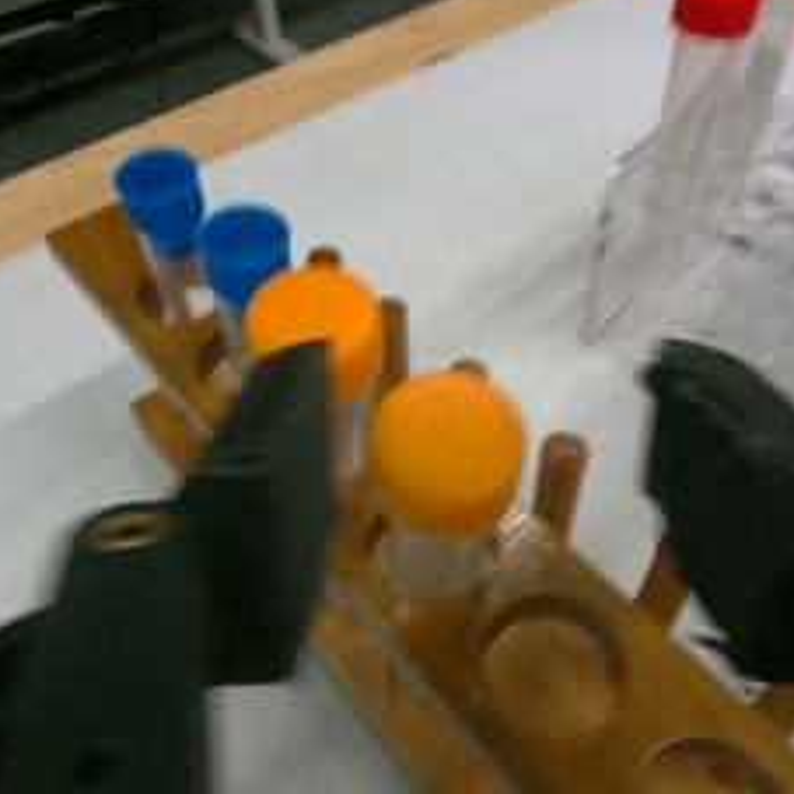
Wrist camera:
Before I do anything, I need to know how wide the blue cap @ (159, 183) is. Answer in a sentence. To fit around the blue cap @ (159, 183), the fingers should spread 0.6 in.
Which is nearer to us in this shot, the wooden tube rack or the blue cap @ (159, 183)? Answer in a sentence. Comparing how far the wooden tube rack and the blue cap @ (159, 183) are from the camera, the nearer is the wooden tube rack.
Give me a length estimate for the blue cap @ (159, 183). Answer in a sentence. At its longest, the blue cap @ (159, 183) measures roughly 0.8 in.
